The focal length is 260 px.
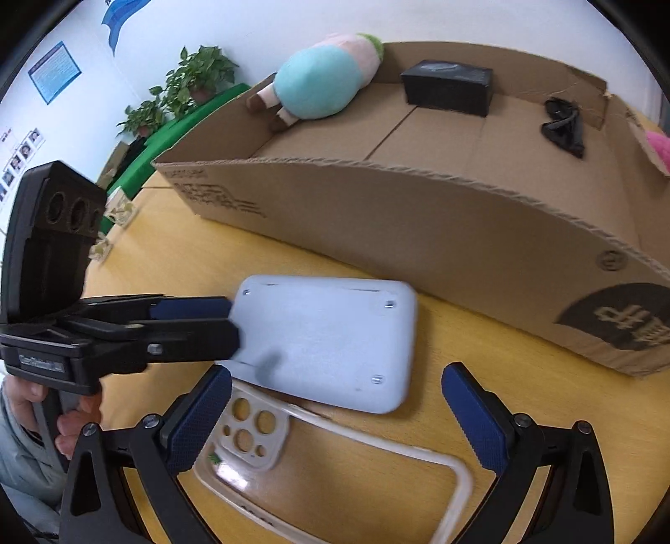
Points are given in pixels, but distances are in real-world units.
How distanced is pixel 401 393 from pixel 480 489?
6.7cm

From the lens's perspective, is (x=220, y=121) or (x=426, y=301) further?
(x=220, y=121)

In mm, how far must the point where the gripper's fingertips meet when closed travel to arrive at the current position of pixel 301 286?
43

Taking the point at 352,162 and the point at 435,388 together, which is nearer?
the point at 352,162

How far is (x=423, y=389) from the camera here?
112mm

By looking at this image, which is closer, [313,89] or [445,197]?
[445,197]

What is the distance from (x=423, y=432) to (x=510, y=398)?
1.80 inches

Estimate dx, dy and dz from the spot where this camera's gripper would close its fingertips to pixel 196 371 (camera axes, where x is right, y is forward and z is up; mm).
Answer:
(-101, 30, -22)

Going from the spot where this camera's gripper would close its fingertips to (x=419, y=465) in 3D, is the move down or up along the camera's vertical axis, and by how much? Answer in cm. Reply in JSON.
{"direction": "down", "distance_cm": 4.5}

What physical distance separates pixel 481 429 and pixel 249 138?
0.35 metres

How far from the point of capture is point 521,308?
8.7 centimetres

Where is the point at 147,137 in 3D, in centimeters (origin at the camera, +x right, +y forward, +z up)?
(-146.6, 133.4, 119.7)

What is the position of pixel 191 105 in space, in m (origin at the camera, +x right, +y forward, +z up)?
(-0.727, 0.891, 0.933)

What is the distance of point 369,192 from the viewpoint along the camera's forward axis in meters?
0.08

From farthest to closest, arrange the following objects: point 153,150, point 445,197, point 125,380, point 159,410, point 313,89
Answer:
point 153,150 > point 313,89 > point 125,380 > point 159,410 > point 445,197

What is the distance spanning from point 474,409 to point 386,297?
0.06 meters

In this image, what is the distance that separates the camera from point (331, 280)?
13.2 centimetres

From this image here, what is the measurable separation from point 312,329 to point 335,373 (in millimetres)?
25

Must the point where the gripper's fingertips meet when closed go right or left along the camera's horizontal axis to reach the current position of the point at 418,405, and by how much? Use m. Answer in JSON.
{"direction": "right", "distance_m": 0.039}

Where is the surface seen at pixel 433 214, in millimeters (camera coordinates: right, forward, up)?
(31, 74, 24)

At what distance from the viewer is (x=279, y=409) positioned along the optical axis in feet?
0.41

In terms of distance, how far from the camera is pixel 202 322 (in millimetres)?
98

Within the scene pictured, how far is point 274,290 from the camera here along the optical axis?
139 millimetres

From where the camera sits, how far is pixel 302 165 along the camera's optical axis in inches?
3.36

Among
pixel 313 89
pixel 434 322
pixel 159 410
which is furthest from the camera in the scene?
pixel 313 89

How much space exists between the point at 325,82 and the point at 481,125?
169 millimetres

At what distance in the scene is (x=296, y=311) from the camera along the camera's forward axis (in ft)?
0.42
